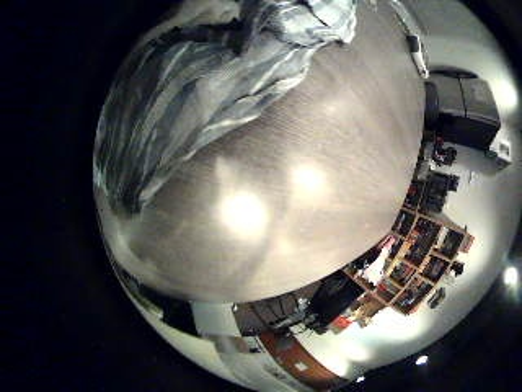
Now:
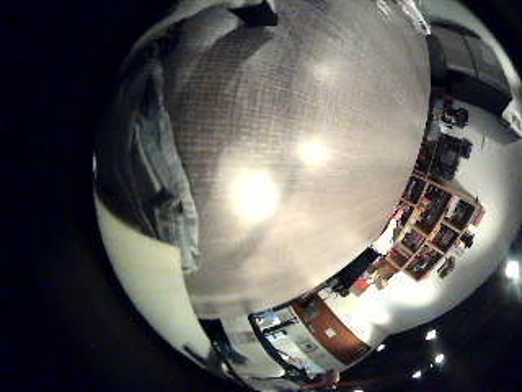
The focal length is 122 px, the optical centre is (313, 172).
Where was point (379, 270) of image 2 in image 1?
[363, 306]
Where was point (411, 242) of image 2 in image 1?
[400, 276]
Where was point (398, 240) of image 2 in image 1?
[387, 275]
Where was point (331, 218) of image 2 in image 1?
[385, 143]
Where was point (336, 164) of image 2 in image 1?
[389, 109]
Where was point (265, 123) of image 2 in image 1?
[378, 75]
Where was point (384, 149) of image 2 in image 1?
[402, 124]
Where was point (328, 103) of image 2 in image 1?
[389, 84]
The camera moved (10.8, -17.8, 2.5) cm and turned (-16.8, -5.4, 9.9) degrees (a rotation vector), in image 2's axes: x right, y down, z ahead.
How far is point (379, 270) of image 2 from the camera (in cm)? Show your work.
Match in image 1: (363, 306)
Lens distortion: too large to triangulate
Depth by eye ≈ 164.9 cm
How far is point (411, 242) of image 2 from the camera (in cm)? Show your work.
Match in image 1: (400, 276)
Lens distortion: too large to triangulate
Depth by eye ≈ 139.4 cm
